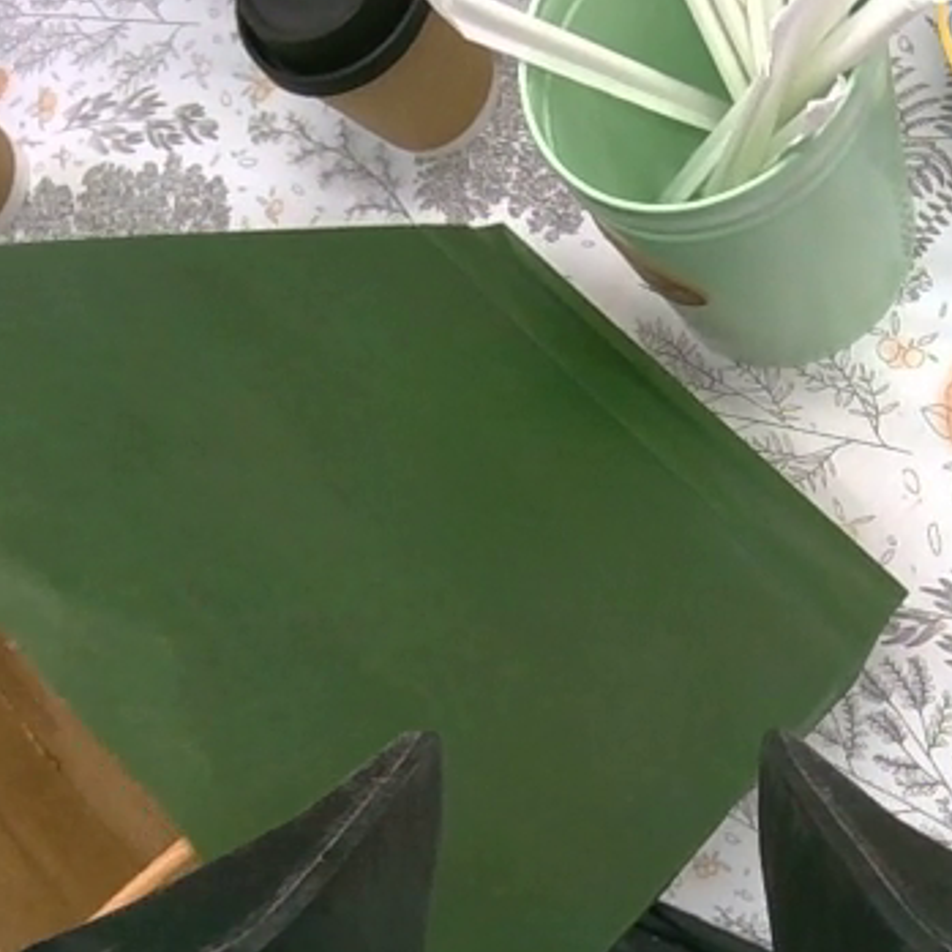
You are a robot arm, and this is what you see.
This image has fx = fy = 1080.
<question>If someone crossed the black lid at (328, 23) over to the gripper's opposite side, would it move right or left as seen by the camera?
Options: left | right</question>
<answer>right</answer>
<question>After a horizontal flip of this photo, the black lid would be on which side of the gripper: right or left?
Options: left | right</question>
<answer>right</answer>
